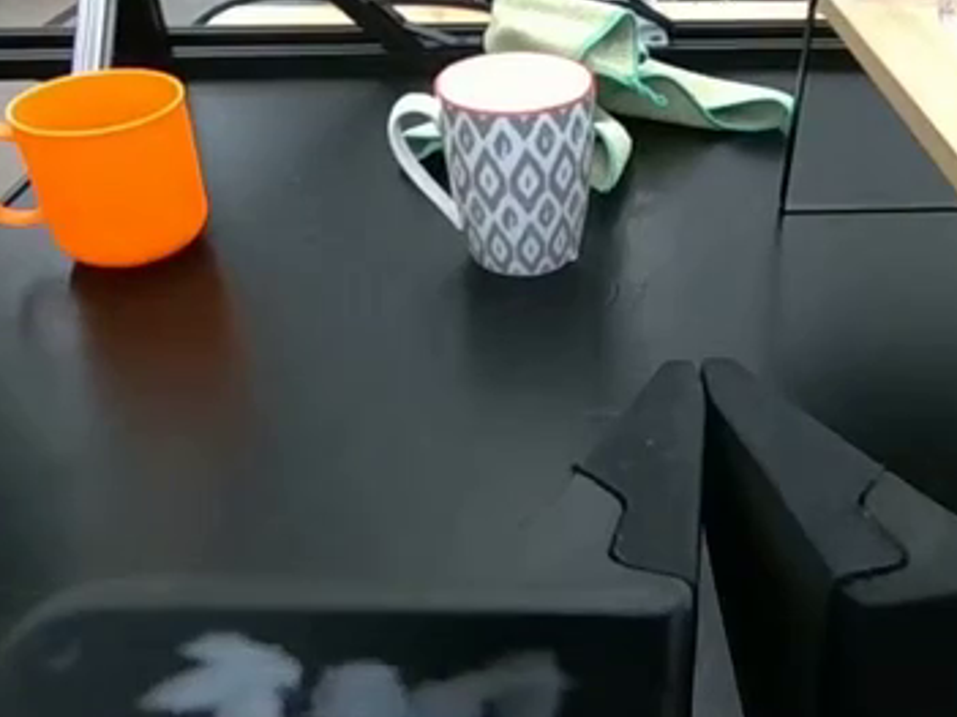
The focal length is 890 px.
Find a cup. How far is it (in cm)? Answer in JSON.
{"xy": [511, 104], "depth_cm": 44.4}
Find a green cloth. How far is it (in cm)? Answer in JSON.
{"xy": [554, 23], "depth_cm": 62.1}
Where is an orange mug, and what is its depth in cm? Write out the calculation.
Pixel: (143, 184)
Edges: (60, 80), (96, 265)
Apparent span = √((96 − 60)² + (265 − 80)²) = 188 px
Actual span ≈ 10.5 cm
Distance from the camera = focal length × actual span ÷ apparent span = 890 × 10.5 ÷ 188 = 49.7 cm
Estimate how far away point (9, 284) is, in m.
0.487
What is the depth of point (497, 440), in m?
0.394
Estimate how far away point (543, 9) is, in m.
0.629
